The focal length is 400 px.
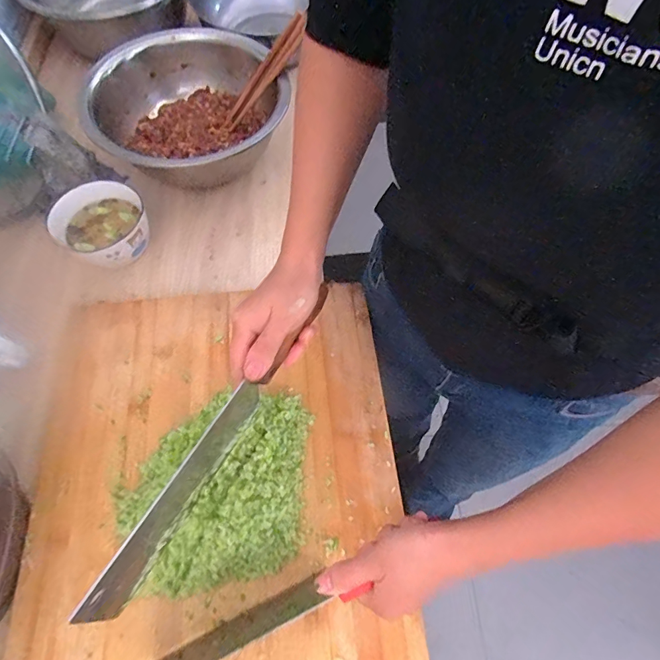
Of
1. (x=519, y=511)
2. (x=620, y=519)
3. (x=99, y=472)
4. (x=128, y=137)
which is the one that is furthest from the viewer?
(x=128, y=137)

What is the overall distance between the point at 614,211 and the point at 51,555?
1.933 feet

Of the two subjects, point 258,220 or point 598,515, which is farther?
point 258,220

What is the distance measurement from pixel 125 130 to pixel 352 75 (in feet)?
1.457

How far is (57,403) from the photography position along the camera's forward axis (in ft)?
1.471

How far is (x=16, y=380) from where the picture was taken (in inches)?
17.84

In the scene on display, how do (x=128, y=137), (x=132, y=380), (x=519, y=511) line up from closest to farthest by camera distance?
(x=519, y=511) → (x=132, y=380) → (x=128, y=137)

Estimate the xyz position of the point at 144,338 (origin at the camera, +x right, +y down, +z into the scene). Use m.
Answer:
(-0.219, 0.011, 0.475)

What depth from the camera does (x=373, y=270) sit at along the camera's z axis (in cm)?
44.5

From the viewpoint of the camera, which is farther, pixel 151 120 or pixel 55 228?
pixel 151 120

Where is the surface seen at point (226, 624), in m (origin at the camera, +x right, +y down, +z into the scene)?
(-0.093, 0.263, 0.358)

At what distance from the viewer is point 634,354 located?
1.006 feet

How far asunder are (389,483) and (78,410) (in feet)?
1.141

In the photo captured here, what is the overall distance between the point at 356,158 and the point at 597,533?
12.98 inches

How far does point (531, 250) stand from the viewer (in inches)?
14.60

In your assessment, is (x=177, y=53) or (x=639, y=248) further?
(x=177, y=53)

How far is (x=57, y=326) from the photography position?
19.18 inches

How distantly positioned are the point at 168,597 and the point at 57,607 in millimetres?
99

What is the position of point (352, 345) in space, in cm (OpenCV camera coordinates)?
(2.7, 1.9, 48.4)

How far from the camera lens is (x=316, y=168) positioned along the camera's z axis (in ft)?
1.130

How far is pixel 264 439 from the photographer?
41.1 cm

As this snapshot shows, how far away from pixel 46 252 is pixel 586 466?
2.120ft

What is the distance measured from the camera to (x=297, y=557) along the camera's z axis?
38.5 cm
